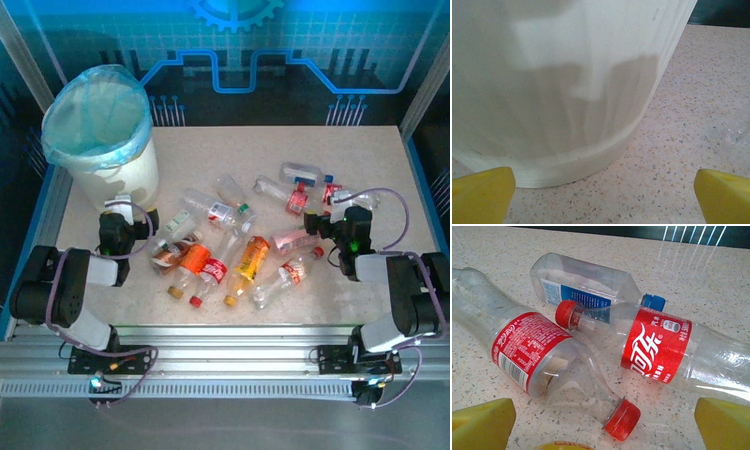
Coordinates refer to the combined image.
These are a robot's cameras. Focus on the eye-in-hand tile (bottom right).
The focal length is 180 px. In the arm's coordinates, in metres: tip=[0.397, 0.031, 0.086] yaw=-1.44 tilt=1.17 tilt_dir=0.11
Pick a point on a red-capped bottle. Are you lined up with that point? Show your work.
Red-capped bottle: at (545, 361)
Spot straight below the gripper: (600, 440)
Gap right in the image ≈ -0.043 m
Gap up in the image ≈ 0.044 m
Image right, in the arm's axes = (cos(yaw), sin(yaw)) = (cos(-1.44), sin(-1.44)) = (0.130, -0.991)
Image up, in the arm's axes = (-sin(yaw), cos(yaw)) = (0.991, 0.130)
Move = gap right × image right + gap up × image up = -0.043 × (0.130, -0.991) + 0.044 × (0.991, 0.130) = (0.038, 0.048) m
Goal = tip + move = (0.397, 0.031) + (0.038, 0.048) = (0.435, 0.079) m
Distance to move = √(0.038² + 0.048²) = 0.061 m
Lined up (within 0.02 m)? 0.061 ≥ 0.02, so no
